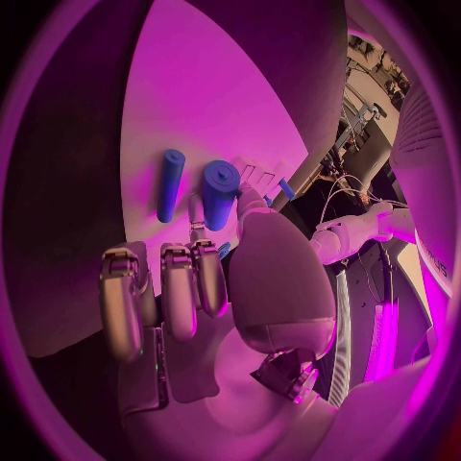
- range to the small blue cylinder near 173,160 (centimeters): 7
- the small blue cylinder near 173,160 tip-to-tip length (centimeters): 5
